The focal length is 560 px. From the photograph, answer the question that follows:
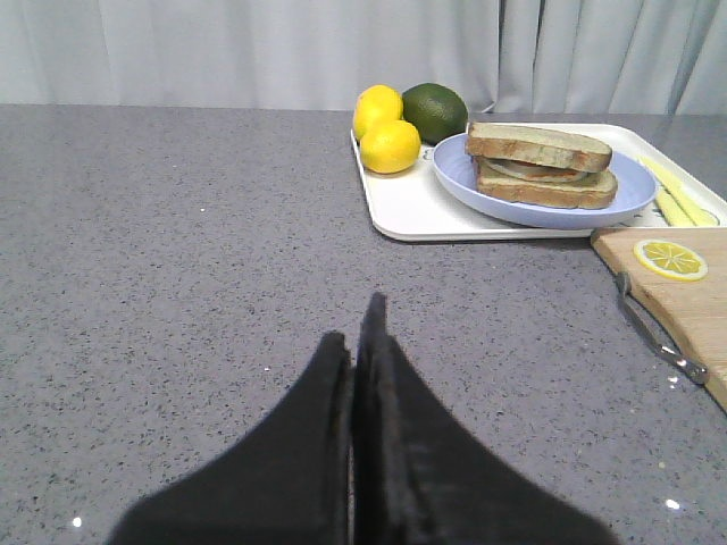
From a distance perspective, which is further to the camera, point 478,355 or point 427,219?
point 427,219

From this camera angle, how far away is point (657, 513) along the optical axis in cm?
30.2

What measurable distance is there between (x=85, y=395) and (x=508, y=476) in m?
0.344

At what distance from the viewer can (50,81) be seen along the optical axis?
71.9 cm

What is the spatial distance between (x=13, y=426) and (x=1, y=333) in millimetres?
89

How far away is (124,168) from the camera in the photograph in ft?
1.969

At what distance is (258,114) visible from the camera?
2.482ft

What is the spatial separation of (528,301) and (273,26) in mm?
489

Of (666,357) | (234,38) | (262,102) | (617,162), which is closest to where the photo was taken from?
(666,357)

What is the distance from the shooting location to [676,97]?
85.8cm

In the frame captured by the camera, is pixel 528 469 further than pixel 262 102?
No

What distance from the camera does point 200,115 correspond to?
741 mm

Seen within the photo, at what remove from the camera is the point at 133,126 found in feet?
2.282

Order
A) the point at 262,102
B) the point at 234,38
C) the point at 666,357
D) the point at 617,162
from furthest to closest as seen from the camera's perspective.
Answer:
the point at 262,102, the point at 234,38, the point at 617,162, the point at 666,357

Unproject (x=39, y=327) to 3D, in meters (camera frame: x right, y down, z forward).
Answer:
(-0.229, 0.057, 0.396)

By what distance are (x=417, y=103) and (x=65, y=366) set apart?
1.534 ft

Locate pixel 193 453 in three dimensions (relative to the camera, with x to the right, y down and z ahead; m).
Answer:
(-0.097, 0.117, 0.319)

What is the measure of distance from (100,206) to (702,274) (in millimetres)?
540

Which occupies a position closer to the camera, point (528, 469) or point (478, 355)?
point (528, 469)

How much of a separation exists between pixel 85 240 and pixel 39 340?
12.4 centimetres

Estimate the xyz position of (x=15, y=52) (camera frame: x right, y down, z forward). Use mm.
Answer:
(-433, -241, 696)

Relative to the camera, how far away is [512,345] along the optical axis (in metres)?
0.405

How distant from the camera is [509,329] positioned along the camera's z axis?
42.0 centimetres
